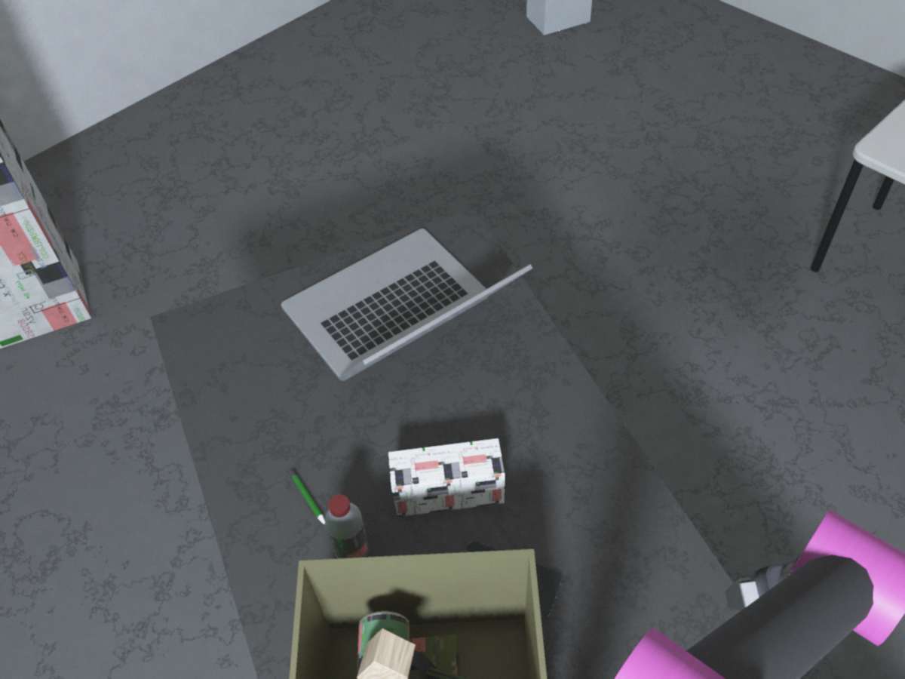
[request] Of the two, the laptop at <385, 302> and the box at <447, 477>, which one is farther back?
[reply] The laptop.
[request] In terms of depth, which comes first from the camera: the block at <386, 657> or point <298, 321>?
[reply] The block at <386, 657>.
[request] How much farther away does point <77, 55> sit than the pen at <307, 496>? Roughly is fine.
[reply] 6ft.
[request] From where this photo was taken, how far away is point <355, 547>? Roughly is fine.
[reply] 4ft.
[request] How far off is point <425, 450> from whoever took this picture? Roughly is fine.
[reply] 4ft.
